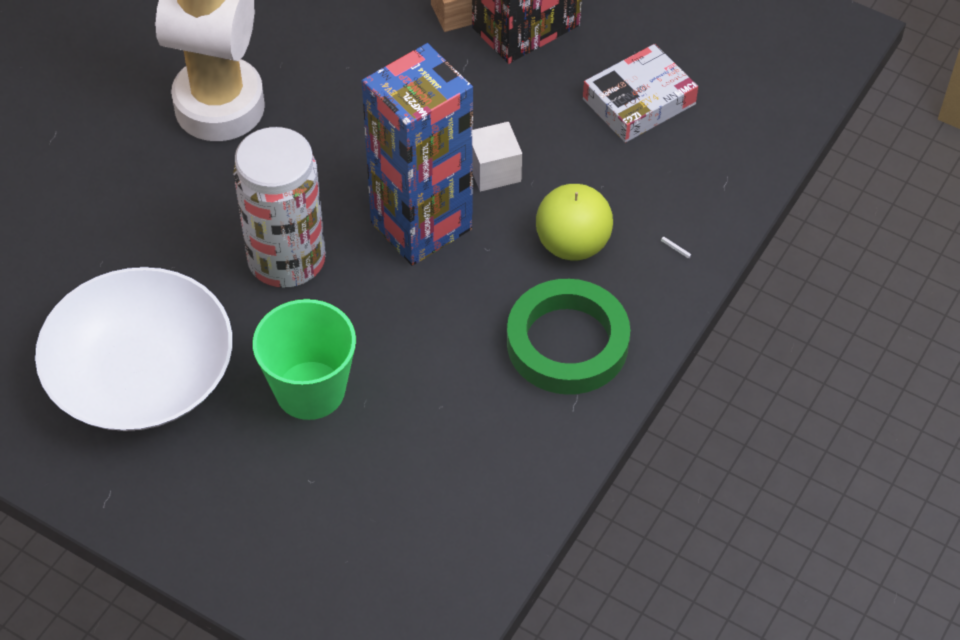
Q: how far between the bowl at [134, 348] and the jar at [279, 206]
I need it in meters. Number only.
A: 0.19
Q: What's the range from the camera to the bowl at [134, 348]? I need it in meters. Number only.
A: 1.69
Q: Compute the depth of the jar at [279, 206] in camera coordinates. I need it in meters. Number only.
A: 1.63
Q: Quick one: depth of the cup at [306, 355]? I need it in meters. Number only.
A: 1.68
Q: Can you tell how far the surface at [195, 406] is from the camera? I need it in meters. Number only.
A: 1.62
